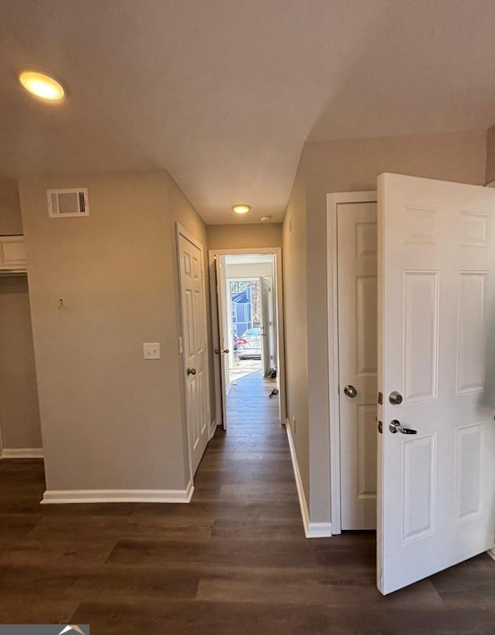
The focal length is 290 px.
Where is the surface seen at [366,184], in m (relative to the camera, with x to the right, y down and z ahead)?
(0.70, -0.78, 1.69)

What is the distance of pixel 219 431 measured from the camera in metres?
3.46

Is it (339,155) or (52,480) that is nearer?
(339,155)

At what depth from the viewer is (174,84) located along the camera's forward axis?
1260 millimetres

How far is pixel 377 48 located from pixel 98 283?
6.67 feet

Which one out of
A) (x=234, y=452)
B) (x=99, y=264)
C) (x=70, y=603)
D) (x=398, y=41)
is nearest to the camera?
(x=398, y=41)

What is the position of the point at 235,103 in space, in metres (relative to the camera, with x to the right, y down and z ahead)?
(-0.06, -1.01, 1.39)

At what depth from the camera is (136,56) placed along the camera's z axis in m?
1.12

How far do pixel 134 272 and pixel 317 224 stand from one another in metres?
1.31

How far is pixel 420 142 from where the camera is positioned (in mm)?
1678

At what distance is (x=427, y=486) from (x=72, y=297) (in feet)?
8.26

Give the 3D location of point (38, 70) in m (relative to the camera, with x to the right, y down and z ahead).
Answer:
(-0.83, -0.98, 1.17)

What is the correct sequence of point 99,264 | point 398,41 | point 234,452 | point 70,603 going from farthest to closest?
point 234,452, point 99,264, point 70,603, point 398,41

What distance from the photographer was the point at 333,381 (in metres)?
1.72

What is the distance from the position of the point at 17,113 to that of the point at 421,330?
2.23 metres

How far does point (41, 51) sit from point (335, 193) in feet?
4.70

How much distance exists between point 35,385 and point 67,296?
144 centimetres

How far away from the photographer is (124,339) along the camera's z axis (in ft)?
6.96

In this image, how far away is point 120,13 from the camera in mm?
958

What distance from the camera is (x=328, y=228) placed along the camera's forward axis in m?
1.68

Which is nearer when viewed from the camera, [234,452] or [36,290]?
[36,290]

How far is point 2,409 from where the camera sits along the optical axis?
116 inches

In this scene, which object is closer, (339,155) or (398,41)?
(398,41)
